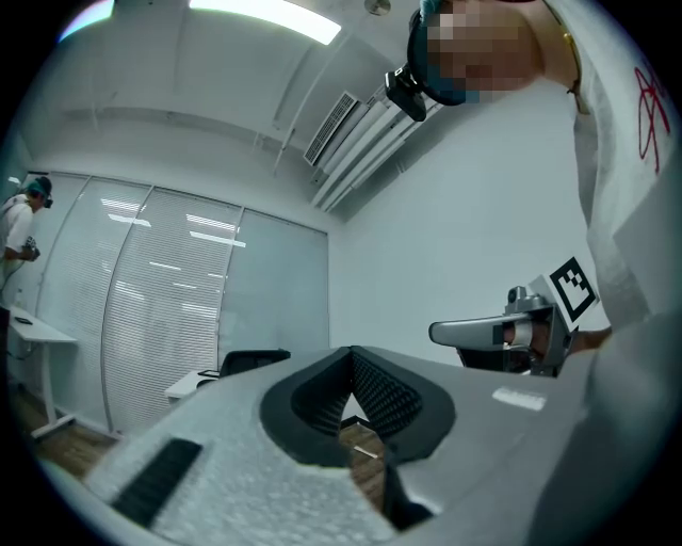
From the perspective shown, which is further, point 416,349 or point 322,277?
point 322,277

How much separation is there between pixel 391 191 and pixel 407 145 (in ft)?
2.352

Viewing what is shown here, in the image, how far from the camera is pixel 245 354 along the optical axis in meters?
0.582

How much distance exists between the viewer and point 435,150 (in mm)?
1376

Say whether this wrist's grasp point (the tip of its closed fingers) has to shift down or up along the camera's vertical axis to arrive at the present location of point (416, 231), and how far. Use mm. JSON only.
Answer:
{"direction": "up", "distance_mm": 423}

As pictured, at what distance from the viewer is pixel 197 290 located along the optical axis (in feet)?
3.807

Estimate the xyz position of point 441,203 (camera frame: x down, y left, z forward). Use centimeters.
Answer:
(-61.1, -86.6, 127.1)

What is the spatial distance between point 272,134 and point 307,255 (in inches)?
71.25

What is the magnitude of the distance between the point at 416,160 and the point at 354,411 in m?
2.986

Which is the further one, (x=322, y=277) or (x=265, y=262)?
(x=322, y=277)

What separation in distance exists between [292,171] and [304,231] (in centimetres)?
113.7

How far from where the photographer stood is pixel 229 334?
1.220 meters

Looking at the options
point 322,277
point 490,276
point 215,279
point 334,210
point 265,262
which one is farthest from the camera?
point 334,210

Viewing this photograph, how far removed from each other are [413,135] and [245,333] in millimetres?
2992

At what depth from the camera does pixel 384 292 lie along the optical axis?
1.612 metres

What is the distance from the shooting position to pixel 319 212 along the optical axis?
2317mm

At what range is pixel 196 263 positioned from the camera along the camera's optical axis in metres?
1.212

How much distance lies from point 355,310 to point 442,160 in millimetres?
1917

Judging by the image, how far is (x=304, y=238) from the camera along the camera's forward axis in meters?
2.035

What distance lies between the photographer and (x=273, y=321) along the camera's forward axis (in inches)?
59.07

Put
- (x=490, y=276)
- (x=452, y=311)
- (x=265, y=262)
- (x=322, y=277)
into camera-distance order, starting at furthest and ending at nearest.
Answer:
(x=322, y=277) → (x=265, y=262) → (x=452, y=311) → (x=490, y=276)

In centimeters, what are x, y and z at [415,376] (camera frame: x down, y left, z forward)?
(5.2, -3.3, 6.6)

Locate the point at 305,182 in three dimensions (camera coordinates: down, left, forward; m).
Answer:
(-1.399, 0.651, 2.339)

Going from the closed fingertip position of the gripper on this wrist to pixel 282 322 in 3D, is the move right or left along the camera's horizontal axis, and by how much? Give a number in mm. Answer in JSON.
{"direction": "left", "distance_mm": 660}

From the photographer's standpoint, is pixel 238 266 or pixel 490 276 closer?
pixel 490 276

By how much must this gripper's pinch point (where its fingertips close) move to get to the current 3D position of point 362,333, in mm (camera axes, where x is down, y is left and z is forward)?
(648, -179, 1605)

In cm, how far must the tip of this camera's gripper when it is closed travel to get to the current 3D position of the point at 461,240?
136.4
